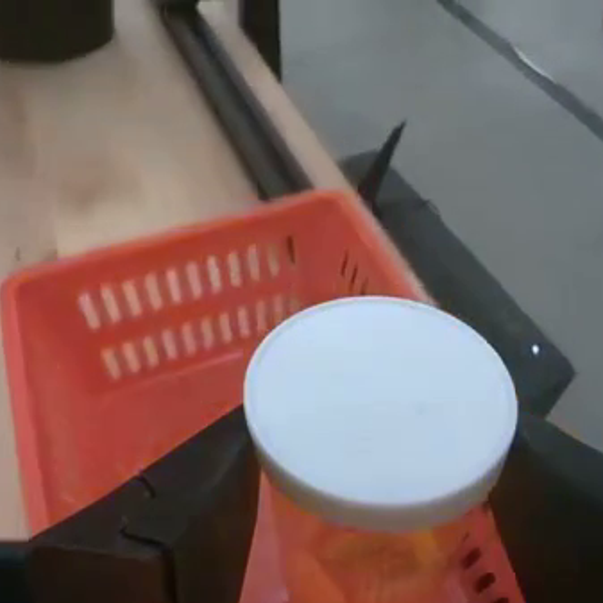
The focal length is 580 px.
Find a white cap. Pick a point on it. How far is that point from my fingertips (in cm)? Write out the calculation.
Where the fingertips would meet: pixel (372, 425), depth ~ 10.9 cm
White cap: pixel (380, 401), depth ~ 9.0 cm
Ahead = object depth - fingertip depth = 9.0 - 10.9 = -1.9 cm
Right of the fingertips ~ -0.1 cm
Down from the fingertips ~ -0.7 cm
Straight-line distance = sqrt(ahead**2 + right**2 + down**2) = sqrt((-1.9)**2 + (-0.1)**2 + (-0.7)**2) = 2.0 cm
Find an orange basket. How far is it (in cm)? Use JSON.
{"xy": [138, 321], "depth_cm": 19.3}
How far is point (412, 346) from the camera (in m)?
0.098
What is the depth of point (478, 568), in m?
0.159
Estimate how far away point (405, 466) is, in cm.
8.2
